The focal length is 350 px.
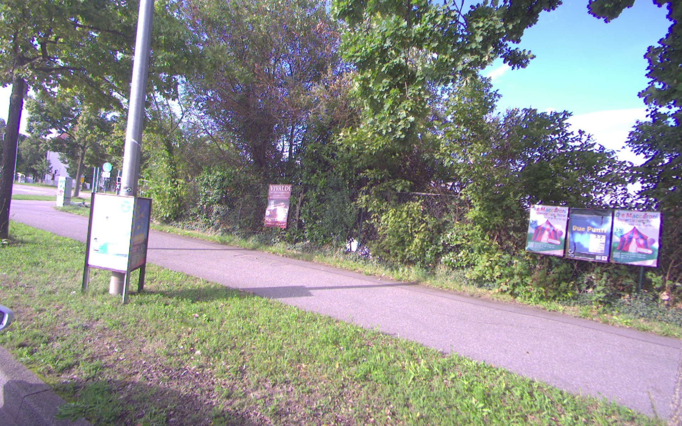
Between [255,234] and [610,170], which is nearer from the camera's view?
[610,170]

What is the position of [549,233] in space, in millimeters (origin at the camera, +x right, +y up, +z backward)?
(3792, -192, -6413)

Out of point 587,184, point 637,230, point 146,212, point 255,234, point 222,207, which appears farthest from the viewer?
point 222,207

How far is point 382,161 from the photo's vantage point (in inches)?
333

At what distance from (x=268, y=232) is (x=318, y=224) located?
5.67ft

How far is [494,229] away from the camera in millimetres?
6704

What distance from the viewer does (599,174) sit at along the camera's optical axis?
646 centimetres

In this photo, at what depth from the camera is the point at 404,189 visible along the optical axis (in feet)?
26.3

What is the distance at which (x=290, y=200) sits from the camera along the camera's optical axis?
969 cm

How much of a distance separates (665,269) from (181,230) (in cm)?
1236

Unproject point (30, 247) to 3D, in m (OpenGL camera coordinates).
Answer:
(-5.99, -0.46, -6.72)

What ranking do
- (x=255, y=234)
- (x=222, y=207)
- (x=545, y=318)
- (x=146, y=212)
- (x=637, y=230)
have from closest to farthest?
(x=146, y=212)
(x=545, y=318)
(x=637, y=230)
(x=255, y=234)
(x=222, y=207)

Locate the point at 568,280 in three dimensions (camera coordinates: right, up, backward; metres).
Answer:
(4.07, -1.01, -6.30)

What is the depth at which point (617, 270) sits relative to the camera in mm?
5858

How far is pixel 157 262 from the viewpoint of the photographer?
6.89 meters

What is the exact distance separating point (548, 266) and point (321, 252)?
5005 mm

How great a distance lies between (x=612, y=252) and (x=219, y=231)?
9.88m

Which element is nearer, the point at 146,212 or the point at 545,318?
the point at 146,212

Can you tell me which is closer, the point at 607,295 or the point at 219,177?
the point at 607,295

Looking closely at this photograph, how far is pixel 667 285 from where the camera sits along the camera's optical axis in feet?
18.5

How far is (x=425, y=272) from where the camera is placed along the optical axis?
746 centimetres

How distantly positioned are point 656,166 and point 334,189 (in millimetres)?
6751

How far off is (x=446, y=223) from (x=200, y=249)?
6.02m
